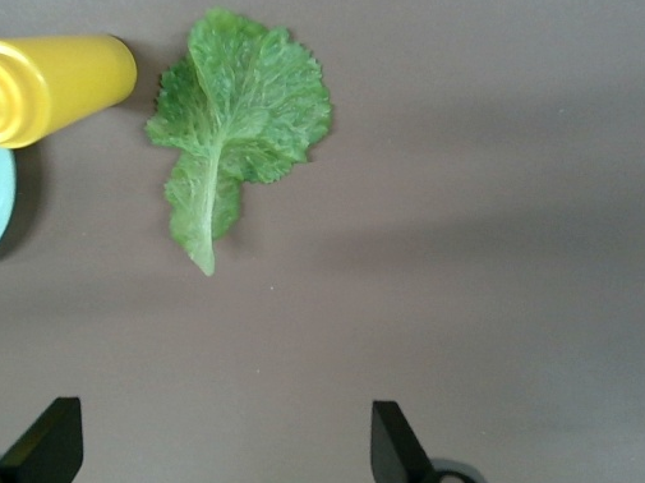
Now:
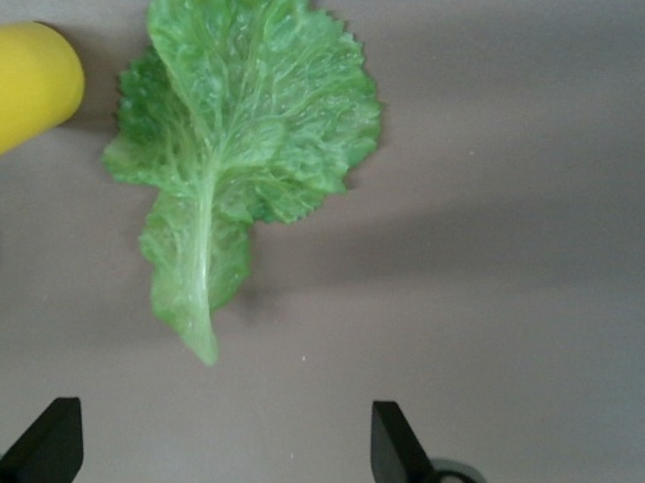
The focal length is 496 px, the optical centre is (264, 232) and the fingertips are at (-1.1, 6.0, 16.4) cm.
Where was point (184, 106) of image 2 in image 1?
[205, 96]
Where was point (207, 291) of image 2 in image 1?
[210, 222]
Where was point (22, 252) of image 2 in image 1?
[73, 196]
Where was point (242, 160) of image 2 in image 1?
[240, 133]
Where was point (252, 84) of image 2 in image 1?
[250, 86]
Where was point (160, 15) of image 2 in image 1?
[197, 37]
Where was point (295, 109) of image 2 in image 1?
[276, 104]
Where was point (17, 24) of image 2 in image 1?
[95, 36]
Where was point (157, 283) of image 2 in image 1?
[175, 217]
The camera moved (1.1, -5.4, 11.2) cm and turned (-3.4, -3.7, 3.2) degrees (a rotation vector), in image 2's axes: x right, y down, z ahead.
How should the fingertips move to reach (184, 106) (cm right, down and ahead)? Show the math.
Match in image 1: (205, 96)
Lens distortion: small
With the camera's turn undone = (205, 96) rotated by (3.4, 3.7, -3.2) degrees = (228, 67)
Disparity in x = 228 - 184 = 44 px
Pixels from centre = 228 - 264 = -36 px
Depth = (focal length · move right - pixels from centre · move ahead) / disparity = (496 · 1.1 - (-36) · 11.2) / 44 = (545.6 - (-403.2)) / 44 = 948.8 / 44 = 21.6 cm
Right of the camera = (x - centre x) · depth / focal length = (184 - 264) · 21.6 / 496 = -3.5 cm
Down from the camera = (y - centre y) · depth / focal length = (106 - 232) · 21.6 / 496 = -5.5 cm
Offset = (right, down, depth) - fingertips = (-3.5, -5.5, 21.6) - (-1.1, 6.0, 16.4) = (-2.4, -11.5, 5.2) cm
Would the fingertips close on that exact spot? no
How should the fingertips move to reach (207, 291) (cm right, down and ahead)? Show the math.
Match in image 1: (210, 222)
Lens distortion: small
With the camera's turn undone = (210, 222) rotated by (3.4, 3.7, -3.2) degrees = (241, 195)
Disparity in y = 195 - 291 = -96 px
Pixels from centre = 195 - 232 = -37 px
Depth = (focal length · move down - pixels from centre · move ahead) / disparity = (496 · (-5.4) - (-37) · 11.2) / (-96) = (-2678.4 - (-414.4)) / (-96) = -2264 / (-96) = 23.6 cm
Right of the camera = (x - centre x) · depth / focal length = (207 - 264) · 23.6 / 496 = -2.7 cm
Down from the camera = (y - centre y) · depth / focal length = (291 - 232) · 23.6 / 496 = 2.8 cm
Offset = (right, down, depth) - fingertips = (-2.7, 2.8, 23.6) - (-1.1, 6.0, 16.4) = (-1.6, -3.2, 7.2) cm
Would the fingertips close on that exact spot? no
